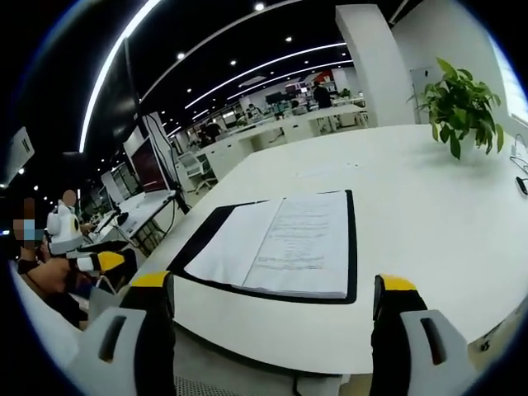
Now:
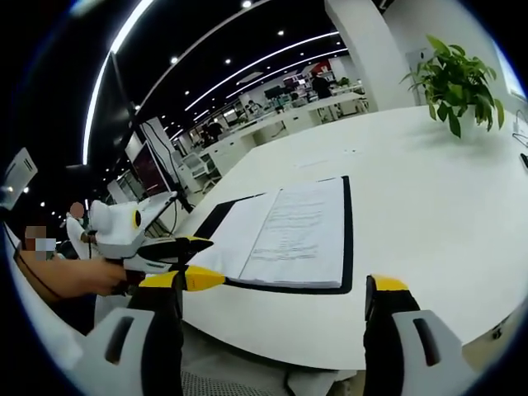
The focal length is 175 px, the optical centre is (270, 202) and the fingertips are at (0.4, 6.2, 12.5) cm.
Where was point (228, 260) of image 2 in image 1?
[230, 266]
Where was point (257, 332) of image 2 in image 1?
[263, 340]
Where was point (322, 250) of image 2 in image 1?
[328, 261]
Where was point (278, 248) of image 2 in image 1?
[283, 257]
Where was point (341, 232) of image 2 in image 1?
[345, 244]
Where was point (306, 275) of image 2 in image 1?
[312, 286]
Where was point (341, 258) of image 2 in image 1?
[346, 270]
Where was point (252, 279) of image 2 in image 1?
[257, 287]
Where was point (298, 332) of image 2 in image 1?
[304, 340]
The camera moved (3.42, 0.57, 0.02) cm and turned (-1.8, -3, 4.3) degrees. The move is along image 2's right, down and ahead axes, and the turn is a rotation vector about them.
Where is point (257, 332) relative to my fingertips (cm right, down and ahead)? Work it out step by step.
Same point in image 1: (263, 340)
Lens distortion: too large to triangulate
Estimated depth ~ 20.4 cm
Right of the camera ~ -1.9 cm
Down from the camera ~ 19.3 cm
From the fingertips = (right, down, depth) - fingertips = (-1.9, 19.3, 20.4) - (0.4, 6.2, 12.5) = (-2.3, 13.1, 7.9) cm
Would closing now pinch that exact spot? no
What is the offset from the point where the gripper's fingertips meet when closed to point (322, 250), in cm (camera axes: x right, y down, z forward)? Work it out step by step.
Same point in image 1: (328, 261)
Lens distortion: too large to triangulate
Estimated depth ~ 27.3 cm
Right of the camera ~ 8.5 cm
Down from the camera ~ 8.0 cm
From the fingertips = (right, down, depth) - fingertips = (8.5, 8.0, 27.3) - (0.4, 6.2, 12.5) = (8.1, 1.8, 14.8) cm
Would closing now pinch that exact spot? no
